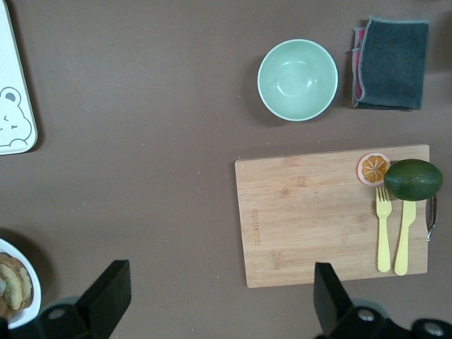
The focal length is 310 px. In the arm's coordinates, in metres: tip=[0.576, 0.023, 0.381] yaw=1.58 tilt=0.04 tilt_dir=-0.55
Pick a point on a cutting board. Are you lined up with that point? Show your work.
Cutting board: pixel (309, 219)
Going straight down, the gripper lands at: (242, 157)
Gap right in the image: about 0.117 m
Gap up in the image: about -0.109 m
Image right, in the arm's axes = (cos(yaw), sin(yaw)) = (cos(1.58), sin(1.58)) = (-0.009, 1.000)
Image up, in the arm's axes = (-sin(yaw), cos(yaw)) = (-1.000, -0.009)
Move = gap right * image right + gap up * image up = 0.117 * (-0.009, 1.000) + (-0.109) * (-1.000, -0.009) = (0.108, 0.118) m
Target = tip + move = (0.576, 0.023) + (0.108, 0.118) = (0.684, 0.141) m
Length of the move = sqrt(0.108^2 + 0.118^2) = 0.160 m
Lined up (within 0.02 m)? 0.160 >= 0.02, so no
